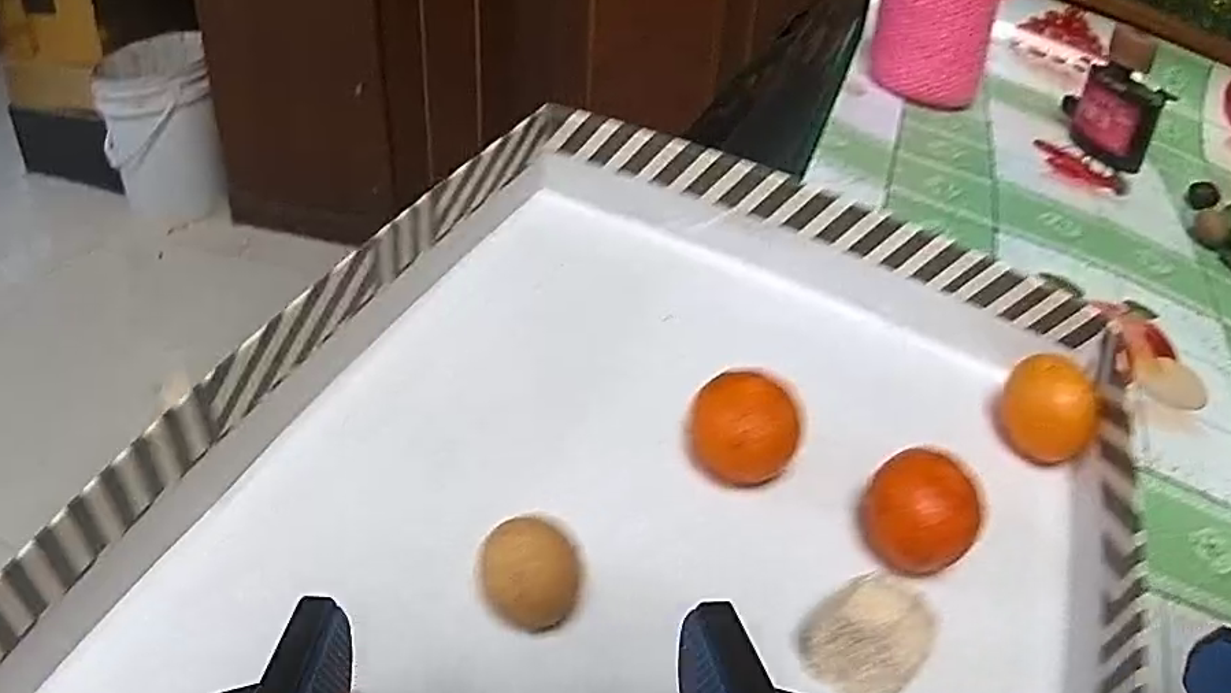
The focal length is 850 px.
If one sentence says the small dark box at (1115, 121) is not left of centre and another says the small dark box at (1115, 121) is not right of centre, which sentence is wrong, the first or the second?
the second
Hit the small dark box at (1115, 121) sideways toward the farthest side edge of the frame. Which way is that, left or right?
left
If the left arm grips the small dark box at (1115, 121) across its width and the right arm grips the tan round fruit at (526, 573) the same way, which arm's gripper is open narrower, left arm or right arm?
right arm
